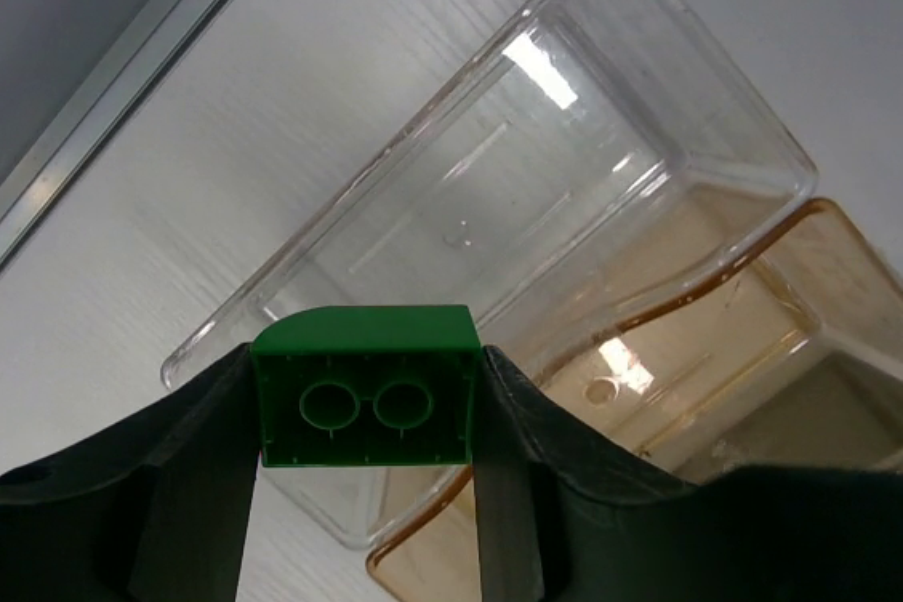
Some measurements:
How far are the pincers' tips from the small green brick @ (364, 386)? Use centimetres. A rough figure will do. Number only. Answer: 2
